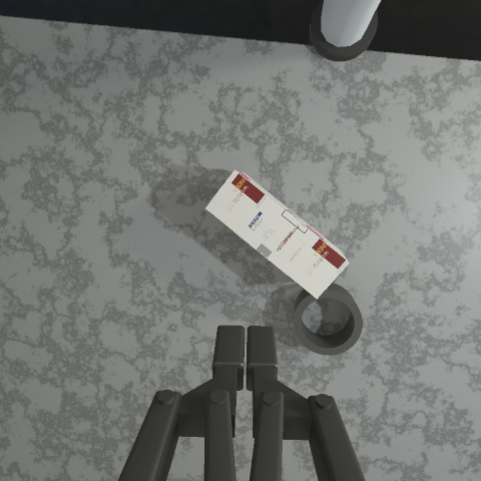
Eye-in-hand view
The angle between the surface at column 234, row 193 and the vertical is 90 degrees.
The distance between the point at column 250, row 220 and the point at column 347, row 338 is 23 centimeters.
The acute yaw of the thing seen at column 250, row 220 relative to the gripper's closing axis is 37 degrees.
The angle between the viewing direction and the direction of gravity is 12 degrees.
